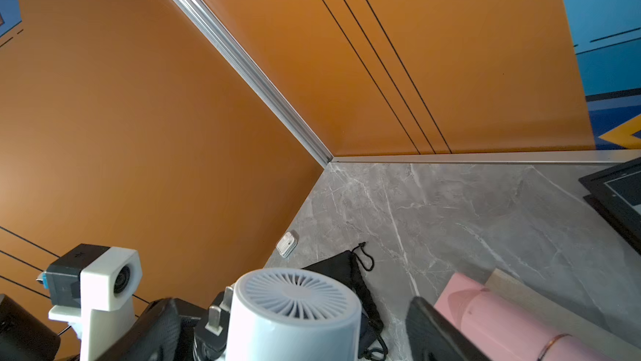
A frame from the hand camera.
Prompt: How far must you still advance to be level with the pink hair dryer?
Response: Estimated 6.4 cm.

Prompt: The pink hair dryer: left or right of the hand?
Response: Confirmed: right.

